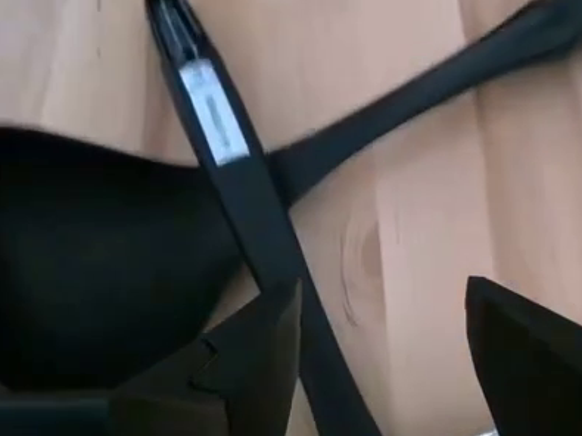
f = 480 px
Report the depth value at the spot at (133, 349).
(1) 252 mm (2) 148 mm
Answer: 2
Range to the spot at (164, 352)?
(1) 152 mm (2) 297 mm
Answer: 1
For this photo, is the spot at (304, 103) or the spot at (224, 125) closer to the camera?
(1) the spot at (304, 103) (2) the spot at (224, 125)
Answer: 2
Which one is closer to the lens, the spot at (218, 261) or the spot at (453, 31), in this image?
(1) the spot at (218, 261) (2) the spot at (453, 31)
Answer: 1
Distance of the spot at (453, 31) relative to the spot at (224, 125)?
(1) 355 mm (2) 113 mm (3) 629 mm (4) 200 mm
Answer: 2
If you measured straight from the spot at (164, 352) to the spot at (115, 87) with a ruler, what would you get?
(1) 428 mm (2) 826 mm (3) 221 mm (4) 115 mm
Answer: 4
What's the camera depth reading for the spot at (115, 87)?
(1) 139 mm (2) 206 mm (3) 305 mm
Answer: 2
